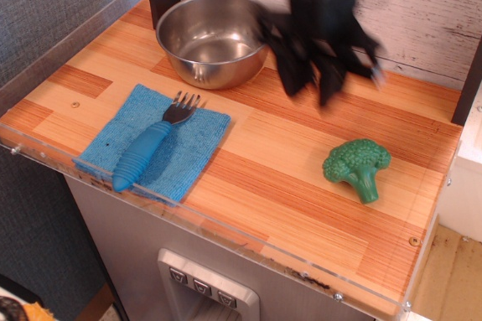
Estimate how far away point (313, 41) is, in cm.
34.7
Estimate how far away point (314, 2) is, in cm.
32.4
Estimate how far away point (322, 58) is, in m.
0.362
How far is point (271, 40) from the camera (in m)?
0.384
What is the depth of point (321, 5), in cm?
32.3
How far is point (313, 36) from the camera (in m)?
0.344
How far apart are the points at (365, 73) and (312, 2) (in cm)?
6.1
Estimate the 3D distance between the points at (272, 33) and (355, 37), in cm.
7.3
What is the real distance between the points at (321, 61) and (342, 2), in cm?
4.5
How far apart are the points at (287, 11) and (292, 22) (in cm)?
3.2
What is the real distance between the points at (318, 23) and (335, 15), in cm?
1.4
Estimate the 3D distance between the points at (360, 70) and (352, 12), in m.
0.043
